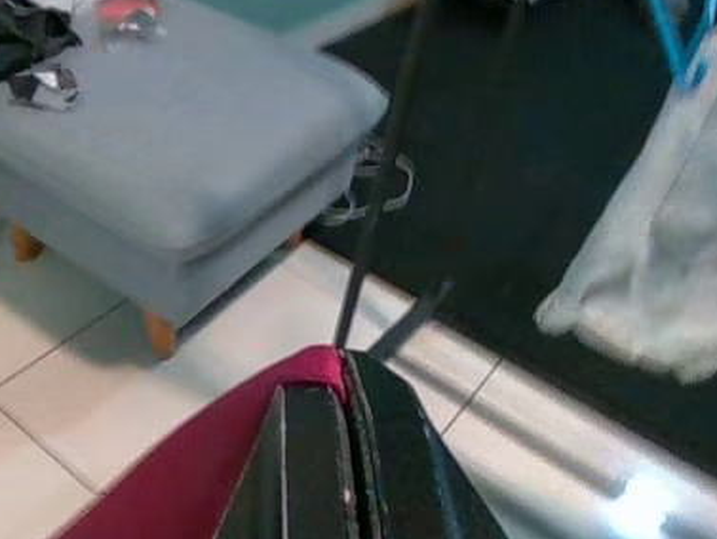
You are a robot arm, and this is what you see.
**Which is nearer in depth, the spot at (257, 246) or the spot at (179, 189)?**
The spot at (179, 189).

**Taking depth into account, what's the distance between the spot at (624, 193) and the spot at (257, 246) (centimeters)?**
69.9 centimetres.

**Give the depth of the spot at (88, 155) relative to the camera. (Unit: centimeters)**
95.0 centimetres.

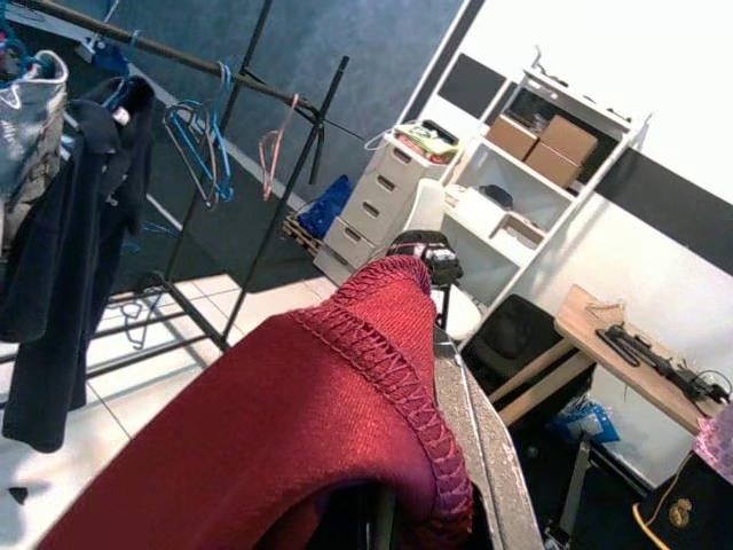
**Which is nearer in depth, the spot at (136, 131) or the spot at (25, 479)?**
The spot at (136, 131).

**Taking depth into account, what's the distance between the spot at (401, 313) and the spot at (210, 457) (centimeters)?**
3.8 centimetres.

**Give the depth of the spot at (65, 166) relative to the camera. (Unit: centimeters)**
65.6 centimetres.

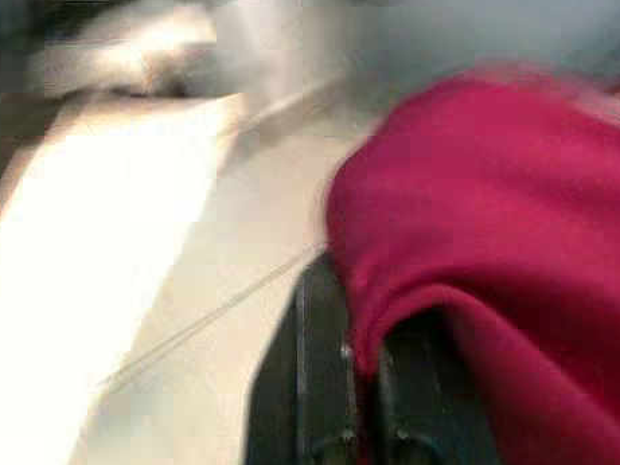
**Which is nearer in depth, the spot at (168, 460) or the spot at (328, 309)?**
The spot at (328, 309).

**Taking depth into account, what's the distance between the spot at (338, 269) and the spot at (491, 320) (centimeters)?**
2.2 centimetres.

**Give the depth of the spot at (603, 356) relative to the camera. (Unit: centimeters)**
7.7 centimetres.

